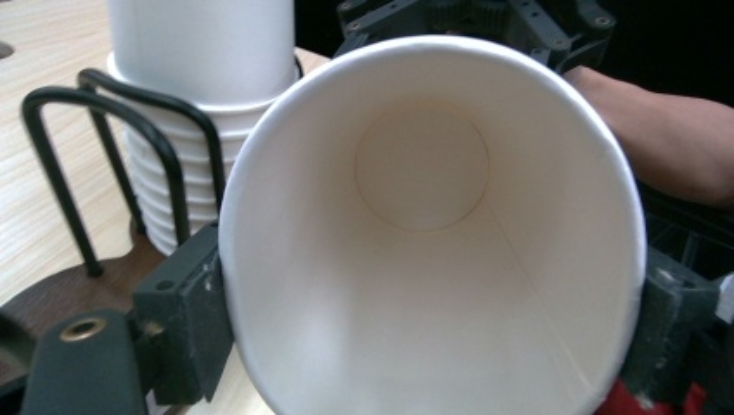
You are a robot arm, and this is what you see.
The depth at point (194, 127) is 16.8 cm.
The camera sees point (231, 234) at a depth of 7.2 cm.
Depth comparison of point (248, 331) and point (160, 87): the farther is point (160, 87).
Between point (231, 234) and point (77, 256), the distance is 22.7 cm.
